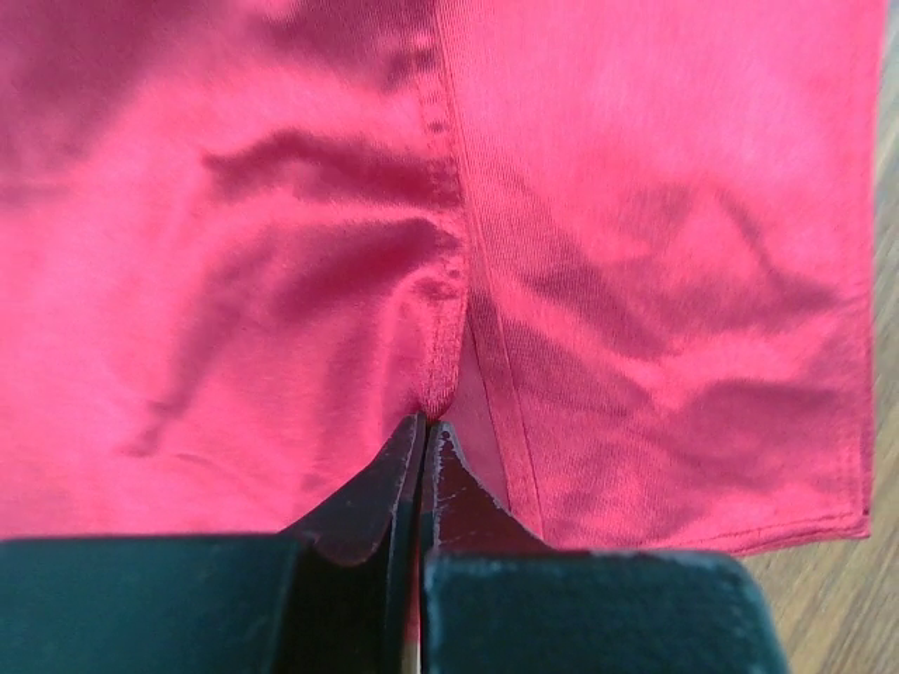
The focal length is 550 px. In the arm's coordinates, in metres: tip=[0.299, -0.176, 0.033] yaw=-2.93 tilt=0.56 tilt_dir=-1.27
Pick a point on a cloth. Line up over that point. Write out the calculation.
Cloth: at (267, 200)
Where the gripper would land: (431, 416)
Offset right in the picture ≈ -0.043 m
Offset up in the picture ≈ 0.059 m
Picture right, in the arm's axes = (cos(yaw), sin(yaw)) = (cos(-2.93), sin(-2.93)) = (-0.978, -0.210)
Picture up, in the arm's axes = (-sin(yaw), cos(yaw)) = (0.210, -0.978)
Move = offset right × picture right + offset up × picture up = -0.043 × (-0.978, -0.210) + 0.059 × (0.210, -0.978) = (0.054, -0.049) m
Goal = tip + move = (0.299, -0.176) + (0.054, -0.049) = (0.353, -0.225) m
Distance to move = √(0.054² + (-0.049)²) = 0.073 m
Lined up to begin with (within 0.02 m)? 0.073 ≥ 0.02, so no
